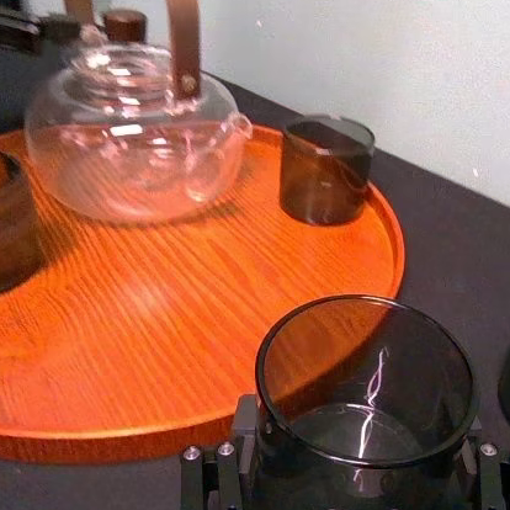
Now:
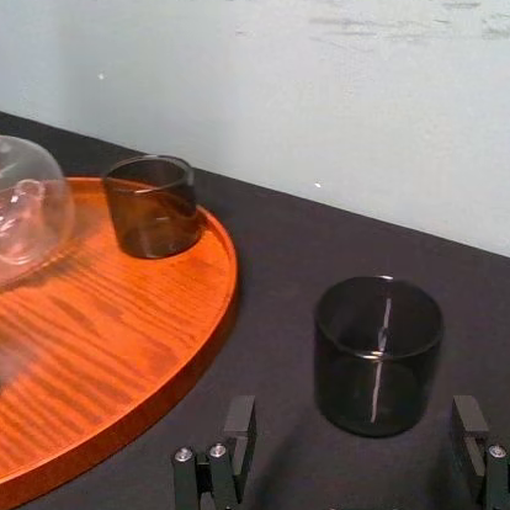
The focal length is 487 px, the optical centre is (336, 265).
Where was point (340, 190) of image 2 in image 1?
[501, 179]
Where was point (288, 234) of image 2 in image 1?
[446, 217]
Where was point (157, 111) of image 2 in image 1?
[312, 65]
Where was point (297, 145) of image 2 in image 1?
[463, 124]
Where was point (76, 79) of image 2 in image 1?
[232, 20]
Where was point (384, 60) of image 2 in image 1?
out of view
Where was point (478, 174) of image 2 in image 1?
out of view
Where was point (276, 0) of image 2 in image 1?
out of view
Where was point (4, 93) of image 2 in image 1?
[153, 25]
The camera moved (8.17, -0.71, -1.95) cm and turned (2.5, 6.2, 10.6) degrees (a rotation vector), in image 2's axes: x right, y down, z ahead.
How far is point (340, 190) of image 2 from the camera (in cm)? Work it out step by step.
In image 1: (501, 179)
Lens distortion: small
With the camera's turn undone = (501, 179) rotated by (-2.5, -6.2, -10.6) degrees = (428, 180)
Shift in x = 428 - 340 = 88 px
Pixels from centre = 428 - 336 = 92 px
Depth = (focal length · move right - pixels from centre · move ahead) / shift = (487 · 8.17 - 92 · (-1.95)) / 88 = (3978.79 - (-179.4)) / 88 = 4158.19 / 88 = 47.3 cm
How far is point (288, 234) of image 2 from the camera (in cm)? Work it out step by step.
In image 1: (446, 217)
Lens distortion: small
With the camera's turn undone = (446, 217) rotated by (-2.5, -6.2, -10.6) degrees = (383, 225)
Shift in x = 383 - 288 = 95 px
Pixels from centre = 383 - 336 = 47 px
Depth = (focal length · move right - pixels from centre · move ahead) / shift = (487 · 8.17 - 47 · (-1.95)) / 95 = (3978.79 - (-91.65)) / 95 = 4070.44 / 95 = 42.8 cm
